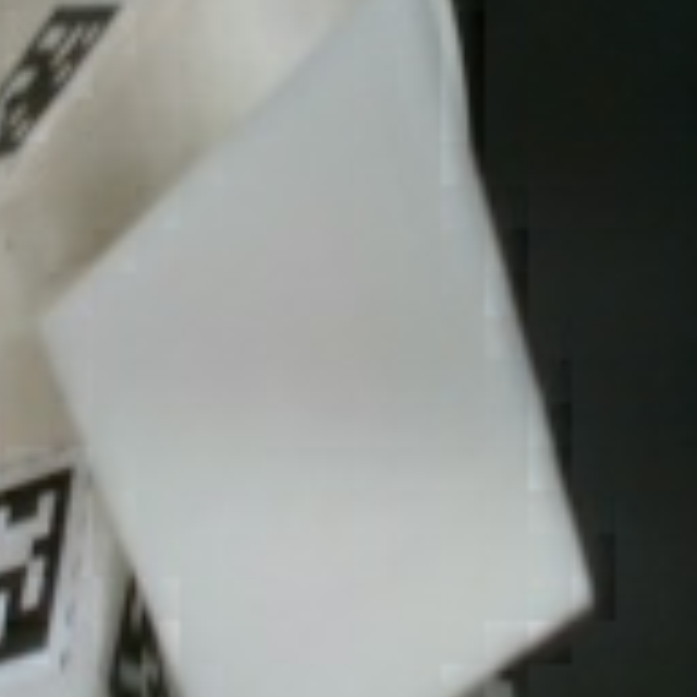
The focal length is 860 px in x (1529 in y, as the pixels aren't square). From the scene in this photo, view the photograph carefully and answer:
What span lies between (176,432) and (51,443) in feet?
0.228

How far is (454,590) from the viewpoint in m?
0.074

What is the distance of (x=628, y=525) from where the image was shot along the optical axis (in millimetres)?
189

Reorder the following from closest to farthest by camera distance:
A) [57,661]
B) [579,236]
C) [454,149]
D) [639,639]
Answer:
1. [454,149]
2. [57,661]
3. [579,236]
4. [639,639]

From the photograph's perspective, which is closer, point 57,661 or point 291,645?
point 291,645

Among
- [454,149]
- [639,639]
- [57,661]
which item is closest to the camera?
[454,149]

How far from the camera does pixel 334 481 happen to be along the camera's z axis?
72 millimetres

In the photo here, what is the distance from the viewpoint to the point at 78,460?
12.8 cm

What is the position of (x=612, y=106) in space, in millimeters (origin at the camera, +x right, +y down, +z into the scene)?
(49, -25, 167)

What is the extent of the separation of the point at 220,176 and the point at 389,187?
0.013 meters

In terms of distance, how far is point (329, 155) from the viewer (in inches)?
2.59

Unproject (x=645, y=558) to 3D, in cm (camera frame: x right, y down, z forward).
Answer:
(6.4, 2.6, 19.2)

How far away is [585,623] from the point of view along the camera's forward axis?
7.69 inches

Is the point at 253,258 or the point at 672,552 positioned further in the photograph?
the point at 672,552

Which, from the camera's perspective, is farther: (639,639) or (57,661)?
(639,639)

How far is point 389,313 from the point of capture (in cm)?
6.9

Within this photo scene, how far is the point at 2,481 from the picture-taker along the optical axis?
0.424 feet

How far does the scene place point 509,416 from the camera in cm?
7.1

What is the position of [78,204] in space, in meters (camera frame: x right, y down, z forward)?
(-0.051, -0.016, 0.161)

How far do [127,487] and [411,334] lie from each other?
0.025 metres

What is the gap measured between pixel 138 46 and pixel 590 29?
8.2 centimetres
